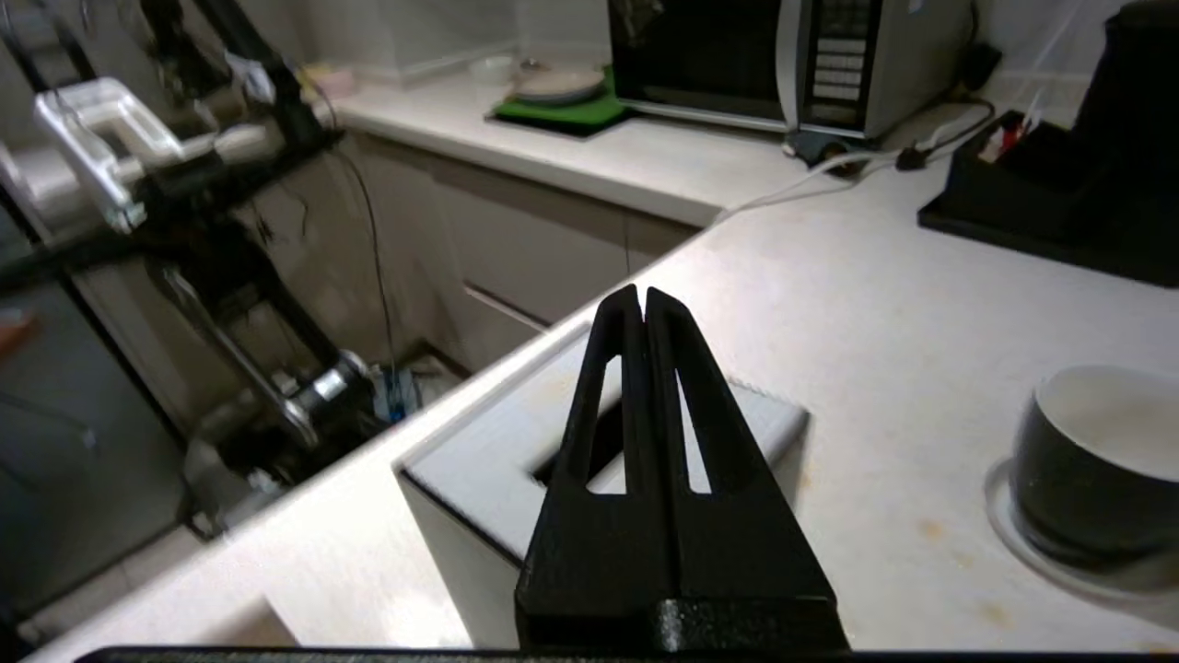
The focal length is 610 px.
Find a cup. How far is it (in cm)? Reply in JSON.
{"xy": [1096, 470], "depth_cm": 30.2}
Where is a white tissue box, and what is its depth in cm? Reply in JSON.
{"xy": [497, 460], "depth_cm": 25.4}
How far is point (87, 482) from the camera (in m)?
1.382
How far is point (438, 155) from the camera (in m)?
1.292
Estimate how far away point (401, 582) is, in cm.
38.5
